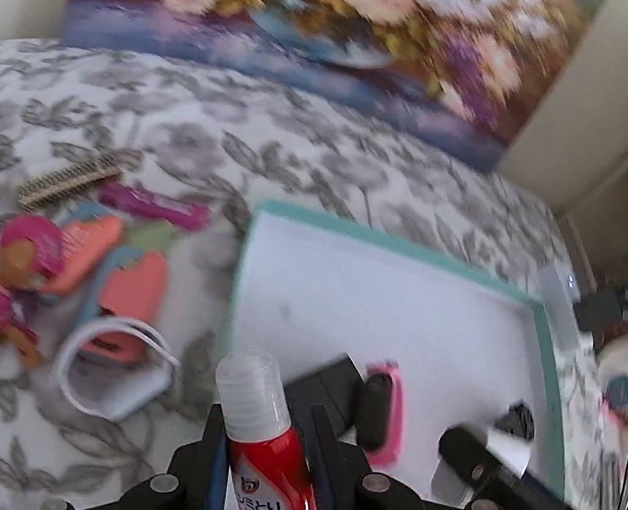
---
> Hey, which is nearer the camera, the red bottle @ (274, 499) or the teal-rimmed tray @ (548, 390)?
the red bottle
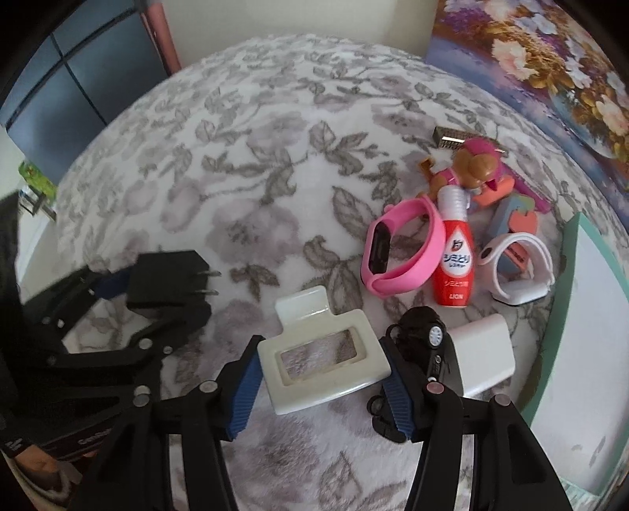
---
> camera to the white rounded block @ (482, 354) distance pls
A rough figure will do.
~107 mm
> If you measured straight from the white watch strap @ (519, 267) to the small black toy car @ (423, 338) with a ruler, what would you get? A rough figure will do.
~101 mm
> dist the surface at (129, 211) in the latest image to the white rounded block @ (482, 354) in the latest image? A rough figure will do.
~331 mm
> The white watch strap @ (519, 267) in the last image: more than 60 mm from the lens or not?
yes
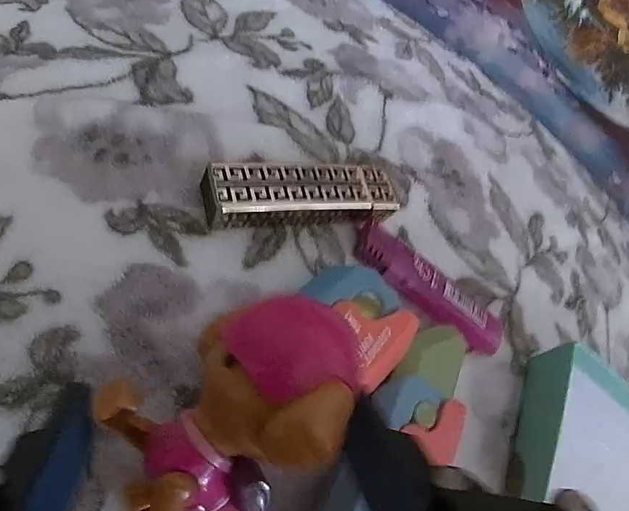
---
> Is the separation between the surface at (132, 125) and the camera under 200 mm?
yes
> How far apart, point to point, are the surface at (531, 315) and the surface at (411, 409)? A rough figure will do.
~122 mm
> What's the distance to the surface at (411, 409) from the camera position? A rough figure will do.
~146 mm
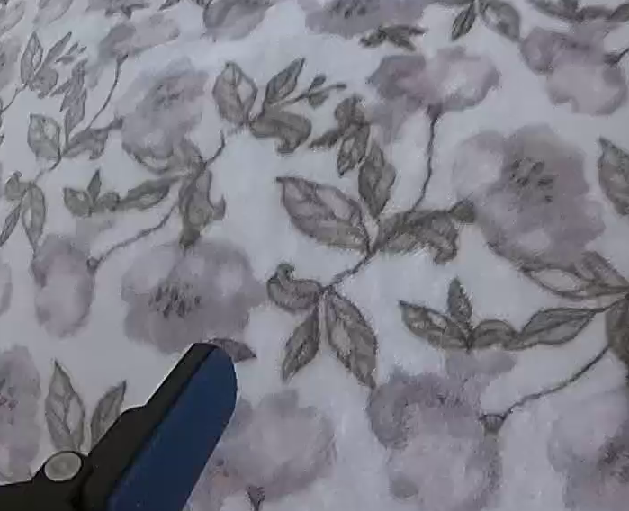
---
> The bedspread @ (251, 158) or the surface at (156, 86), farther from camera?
the surface at (156, 86)
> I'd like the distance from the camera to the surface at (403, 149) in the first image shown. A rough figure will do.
~417 mm
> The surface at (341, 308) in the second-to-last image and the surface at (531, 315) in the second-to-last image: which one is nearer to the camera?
the surface at (341, 308) in the second-to-last image
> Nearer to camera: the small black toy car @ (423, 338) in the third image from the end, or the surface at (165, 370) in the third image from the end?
the small black toy car @ (423, 338) in the third image from the end
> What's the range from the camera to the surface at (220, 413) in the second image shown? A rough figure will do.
~67 mm
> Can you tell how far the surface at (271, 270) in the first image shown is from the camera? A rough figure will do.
~245 mm
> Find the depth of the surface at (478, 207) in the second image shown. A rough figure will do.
~158 mm
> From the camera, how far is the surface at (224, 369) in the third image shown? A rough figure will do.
~95 mm
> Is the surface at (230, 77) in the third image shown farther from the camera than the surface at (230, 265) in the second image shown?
yes
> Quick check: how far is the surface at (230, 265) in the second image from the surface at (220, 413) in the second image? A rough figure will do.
~115 mm
